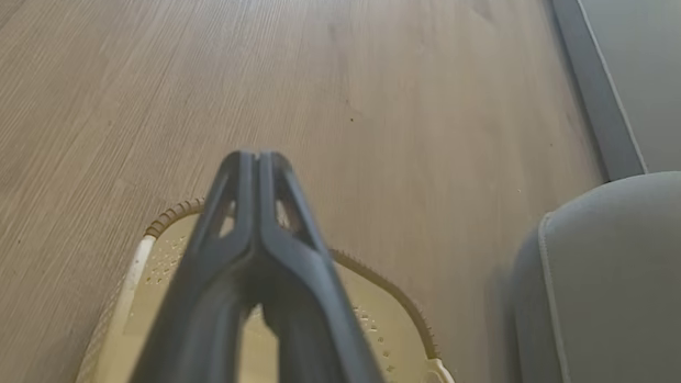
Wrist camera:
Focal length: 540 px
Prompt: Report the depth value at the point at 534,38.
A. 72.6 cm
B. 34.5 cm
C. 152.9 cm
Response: C. 152.9 cm

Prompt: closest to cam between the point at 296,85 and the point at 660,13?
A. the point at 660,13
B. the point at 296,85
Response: B. the point at 296,85

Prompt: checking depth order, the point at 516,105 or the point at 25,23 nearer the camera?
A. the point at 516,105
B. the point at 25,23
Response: B. the point at 25,23

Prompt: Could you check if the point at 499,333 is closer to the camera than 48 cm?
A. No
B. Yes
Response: A. No

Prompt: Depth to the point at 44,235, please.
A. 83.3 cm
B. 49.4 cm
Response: B. 49.4 cm

